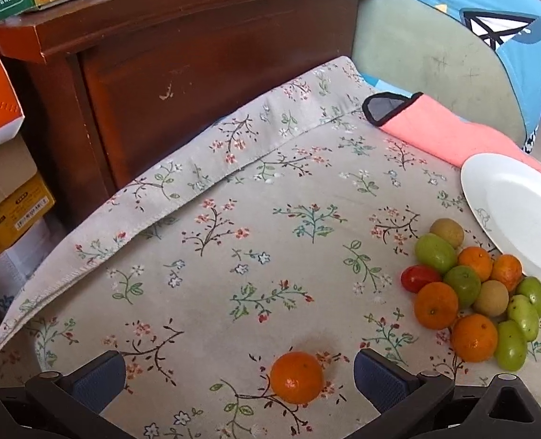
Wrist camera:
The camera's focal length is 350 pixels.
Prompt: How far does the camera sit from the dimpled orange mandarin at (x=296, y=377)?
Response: 17.1 centimetres

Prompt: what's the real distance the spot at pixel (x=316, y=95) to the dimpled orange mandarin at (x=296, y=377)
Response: 33.3 centimetres

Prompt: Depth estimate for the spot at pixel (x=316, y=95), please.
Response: 40.6 centimetres

